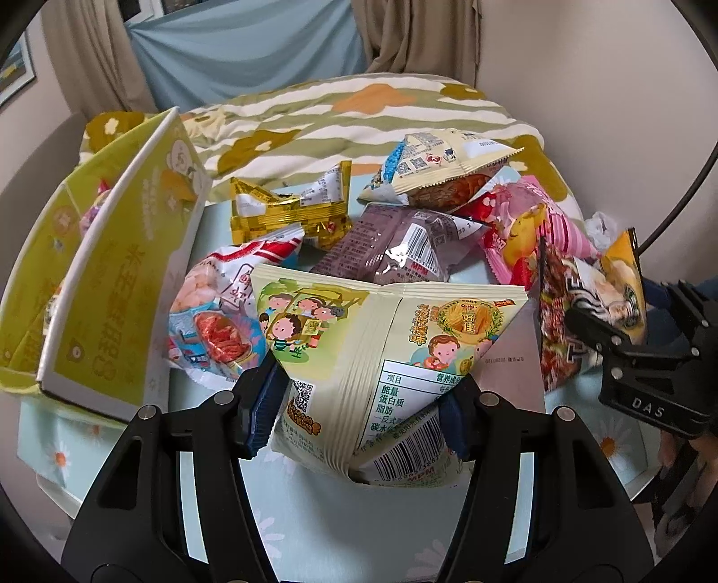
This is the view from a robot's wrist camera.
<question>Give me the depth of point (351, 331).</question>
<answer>Approx. 93 mm</answer>
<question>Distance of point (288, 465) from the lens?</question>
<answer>Approx. 150 mm</answer>
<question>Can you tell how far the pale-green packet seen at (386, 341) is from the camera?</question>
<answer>Approx. 89 mm</answer>
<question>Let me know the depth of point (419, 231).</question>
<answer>Approx. 176 mm</answer>
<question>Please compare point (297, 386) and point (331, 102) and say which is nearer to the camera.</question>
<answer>Point (297, 386)</answer>
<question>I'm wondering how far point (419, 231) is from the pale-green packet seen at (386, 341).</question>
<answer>Approx. 105 mm</answer>
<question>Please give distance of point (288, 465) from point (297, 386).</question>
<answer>Approx. 114 mm</answer>
